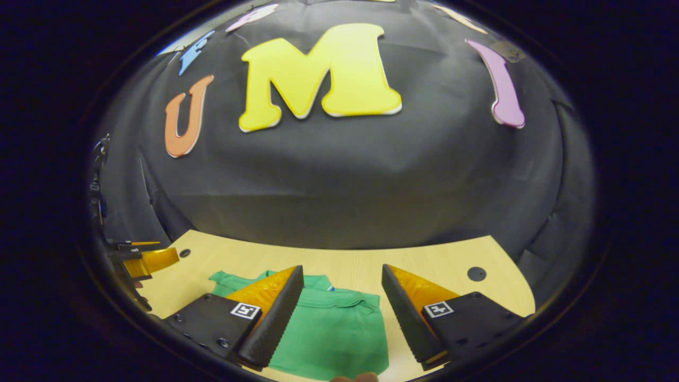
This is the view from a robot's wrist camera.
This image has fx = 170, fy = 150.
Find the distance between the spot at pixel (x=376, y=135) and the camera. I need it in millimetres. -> 294mm
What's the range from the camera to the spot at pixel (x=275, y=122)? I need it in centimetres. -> 30.7cm
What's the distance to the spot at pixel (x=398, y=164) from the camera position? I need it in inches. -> 12.2in
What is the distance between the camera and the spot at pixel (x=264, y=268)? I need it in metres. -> 0.364m
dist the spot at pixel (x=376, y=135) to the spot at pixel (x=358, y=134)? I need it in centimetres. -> 3.5cm
